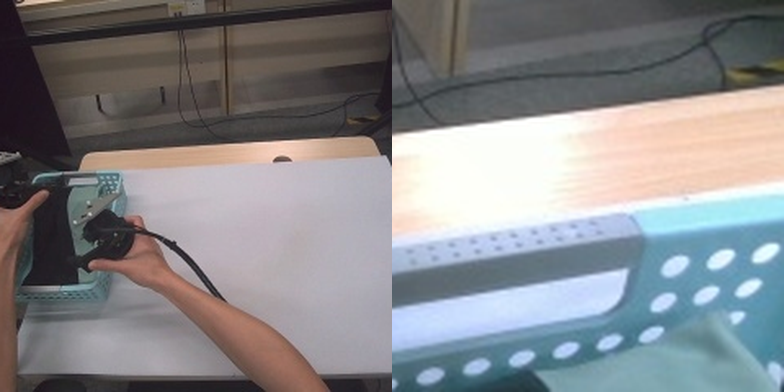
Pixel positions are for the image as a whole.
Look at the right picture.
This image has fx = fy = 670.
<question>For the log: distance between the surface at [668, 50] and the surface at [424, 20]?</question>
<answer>Close to 0.63 metres.</answer>
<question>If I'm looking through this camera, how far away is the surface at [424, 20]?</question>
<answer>The camera is 1.53 metres from the surface at [424, 20].</answer>
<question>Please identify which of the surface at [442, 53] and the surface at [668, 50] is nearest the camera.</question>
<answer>The surface at [442, 53] is closer.</answer>
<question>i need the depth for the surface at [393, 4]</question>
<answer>Somewhere near 1.70 metres.</answer>
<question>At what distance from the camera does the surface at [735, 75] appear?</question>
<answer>About 1.79 metres from the camera.</answer>
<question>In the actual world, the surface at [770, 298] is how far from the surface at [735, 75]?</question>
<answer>About 1.60 metres apart.</answer>
